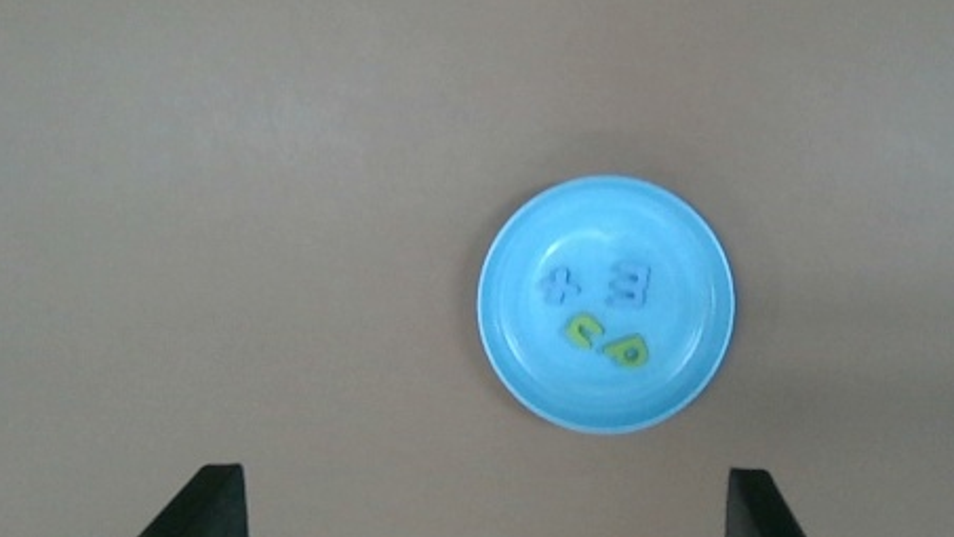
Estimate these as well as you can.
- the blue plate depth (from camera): 25.7 in.
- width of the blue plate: 7.8 in.
